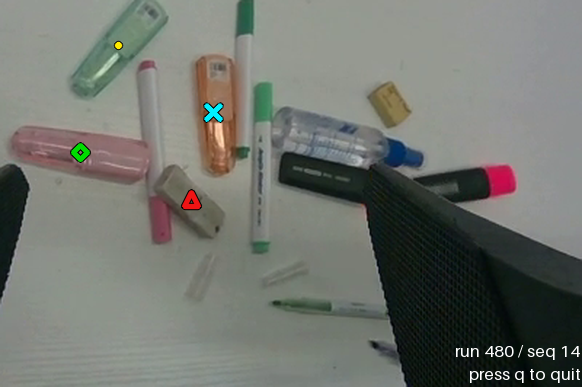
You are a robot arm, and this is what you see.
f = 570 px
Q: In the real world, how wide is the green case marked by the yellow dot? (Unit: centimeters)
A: Approx. 2.5 centimeters
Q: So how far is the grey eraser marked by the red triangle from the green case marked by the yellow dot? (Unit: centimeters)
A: Approx. 11.3 centimeters
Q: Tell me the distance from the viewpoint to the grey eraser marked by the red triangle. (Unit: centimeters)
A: Approx. 36.8 centimeters
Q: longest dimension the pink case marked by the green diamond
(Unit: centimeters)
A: Approx. 8.6 centimeters
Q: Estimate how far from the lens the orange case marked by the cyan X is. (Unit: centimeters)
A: Approx. 39.5 centimeters
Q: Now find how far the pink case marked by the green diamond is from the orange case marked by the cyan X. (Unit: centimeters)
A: Approx. 9.6 centimeters
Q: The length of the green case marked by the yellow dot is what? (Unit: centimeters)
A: Approx. 8.6 centimeters
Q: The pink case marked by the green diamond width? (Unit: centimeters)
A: Approx. 2.4 centimeters
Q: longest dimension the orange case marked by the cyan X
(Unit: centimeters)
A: Approx. 8.5 centimeters
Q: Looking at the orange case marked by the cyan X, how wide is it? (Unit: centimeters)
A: Approx. 2.6 centimeters
